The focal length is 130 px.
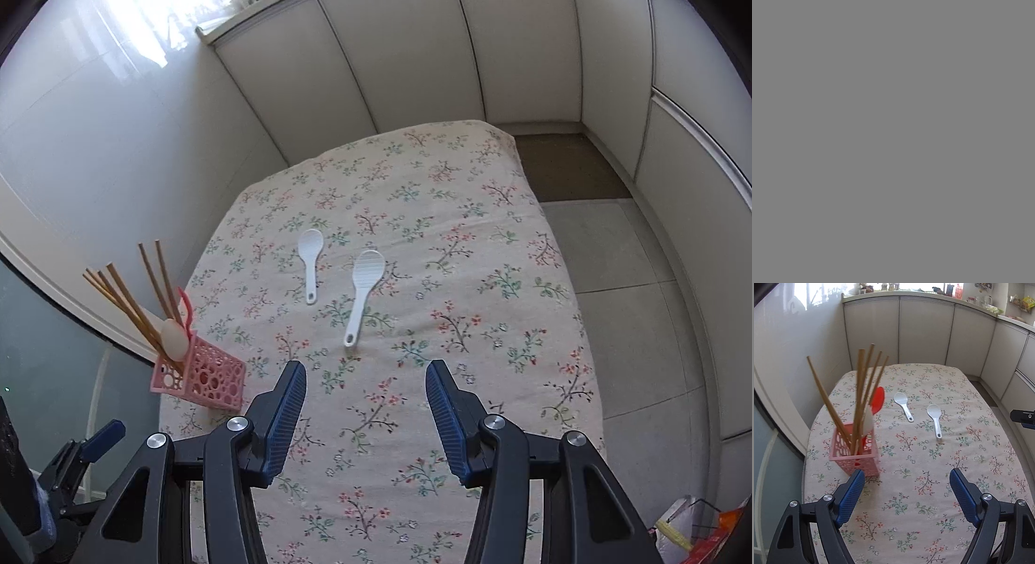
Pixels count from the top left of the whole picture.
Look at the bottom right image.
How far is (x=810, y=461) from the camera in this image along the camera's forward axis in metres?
0.28

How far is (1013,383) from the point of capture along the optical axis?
0.64 metres

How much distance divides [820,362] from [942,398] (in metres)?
0.62

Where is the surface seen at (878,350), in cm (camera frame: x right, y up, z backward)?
(-14.1, 58.1, -95.1)

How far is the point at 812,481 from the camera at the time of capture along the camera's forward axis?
0.834 feet

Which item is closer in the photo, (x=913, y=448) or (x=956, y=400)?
(x=913, y=448)

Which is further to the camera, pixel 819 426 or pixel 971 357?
pixel 971 357

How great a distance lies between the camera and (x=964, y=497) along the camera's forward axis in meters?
0.07

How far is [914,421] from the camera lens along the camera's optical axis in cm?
37.3

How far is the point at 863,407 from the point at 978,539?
0.20m

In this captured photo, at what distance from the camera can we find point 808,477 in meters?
0.26

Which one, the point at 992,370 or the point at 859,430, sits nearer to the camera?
the point at 859,430

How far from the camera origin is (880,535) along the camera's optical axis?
18.6cm

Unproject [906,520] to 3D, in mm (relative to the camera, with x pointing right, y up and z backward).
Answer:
(20, -186, -206)

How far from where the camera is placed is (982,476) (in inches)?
9.89

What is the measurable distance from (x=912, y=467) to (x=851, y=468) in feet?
0.44

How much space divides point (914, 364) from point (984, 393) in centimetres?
84.0
